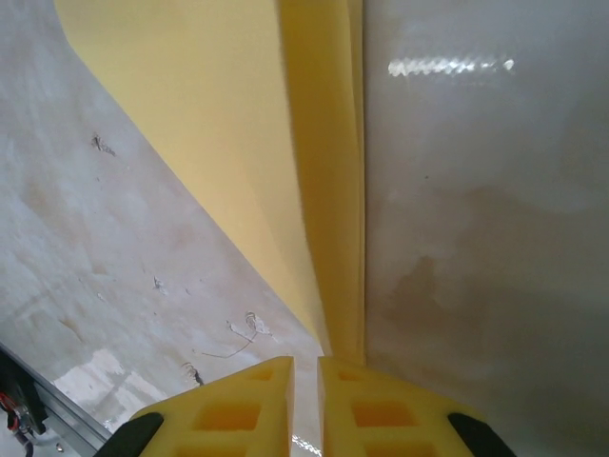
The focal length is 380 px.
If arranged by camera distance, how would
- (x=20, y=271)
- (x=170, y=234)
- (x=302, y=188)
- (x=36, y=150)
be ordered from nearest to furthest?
(x=302, y=188) → (x=170, y=234) → (x=36, y=150) → (x=20, y=271)

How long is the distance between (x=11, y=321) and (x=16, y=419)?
0.136 meters

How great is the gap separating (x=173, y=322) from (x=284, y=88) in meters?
0.106

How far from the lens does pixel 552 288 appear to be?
0.066 metres

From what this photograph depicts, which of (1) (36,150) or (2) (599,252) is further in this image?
(1) (36,150)

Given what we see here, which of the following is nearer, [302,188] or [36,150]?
[302,188]

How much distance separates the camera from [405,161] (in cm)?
7.3

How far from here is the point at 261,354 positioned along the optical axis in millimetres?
121

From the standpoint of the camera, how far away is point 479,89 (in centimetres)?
6.1

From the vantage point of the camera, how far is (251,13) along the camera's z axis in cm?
7.4

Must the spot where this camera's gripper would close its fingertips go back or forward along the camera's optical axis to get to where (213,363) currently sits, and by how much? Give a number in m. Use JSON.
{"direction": "forward", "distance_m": 0.046}

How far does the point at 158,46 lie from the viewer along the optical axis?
9.3 cm

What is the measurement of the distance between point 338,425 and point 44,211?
179 mm

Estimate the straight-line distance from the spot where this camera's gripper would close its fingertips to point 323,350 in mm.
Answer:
9

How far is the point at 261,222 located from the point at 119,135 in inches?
2.50

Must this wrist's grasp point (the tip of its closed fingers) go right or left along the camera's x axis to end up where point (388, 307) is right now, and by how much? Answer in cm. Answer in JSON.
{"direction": "right", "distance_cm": 1.9}

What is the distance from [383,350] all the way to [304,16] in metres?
0.075

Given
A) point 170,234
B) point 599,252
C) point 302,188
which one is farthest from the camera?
point 170,234

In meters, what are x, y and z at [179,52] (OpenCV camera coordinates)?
(-0.030, -0.043, 0.089)

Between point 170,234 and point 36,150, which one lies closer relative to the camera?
point 170,234

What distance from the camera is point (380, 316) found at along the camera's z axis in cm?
8.9

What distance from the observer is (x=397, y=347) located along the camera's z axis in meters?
0.090

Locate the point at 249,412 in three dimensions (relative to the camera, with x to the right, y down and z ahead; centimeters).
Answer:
(-1.0, 3.4, 7.0)

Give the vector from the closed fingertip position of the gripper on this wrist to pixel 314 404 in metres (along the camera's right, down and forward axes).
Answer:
(0.002, 0.018, 0.022)

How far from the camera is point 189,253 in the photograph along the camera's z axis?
0.123m

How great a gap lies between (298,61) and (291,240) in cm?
3.9

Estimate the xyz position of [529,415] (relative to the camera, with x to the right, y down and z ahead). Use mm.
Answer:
(47, 38, 77)
